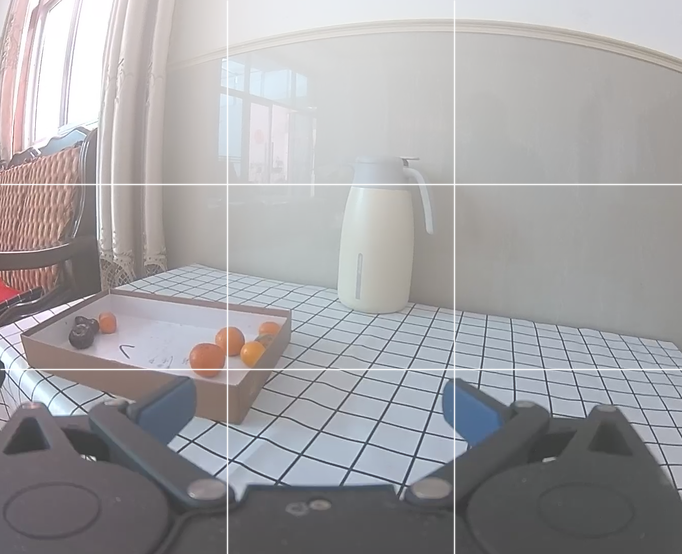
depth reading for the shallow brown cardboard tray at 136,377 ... 34.4 centimetres
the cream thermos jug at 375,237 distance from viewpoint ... 63.3 centimetres
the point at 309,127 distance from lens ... 76.0 centimetres
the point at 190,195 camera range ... 91.4 centimetres
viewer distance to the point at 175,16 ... 82.7 centimetres
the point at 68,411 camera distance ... 31.3 centimetres
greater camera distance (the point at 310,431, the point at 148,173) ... The point at 148,173
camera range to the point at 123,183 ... 82.4 centimetres
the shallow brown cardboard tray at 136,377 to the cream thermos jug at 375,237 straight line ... 42.9 centimetres
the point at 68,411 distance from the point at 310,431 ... 26.5 centimetres
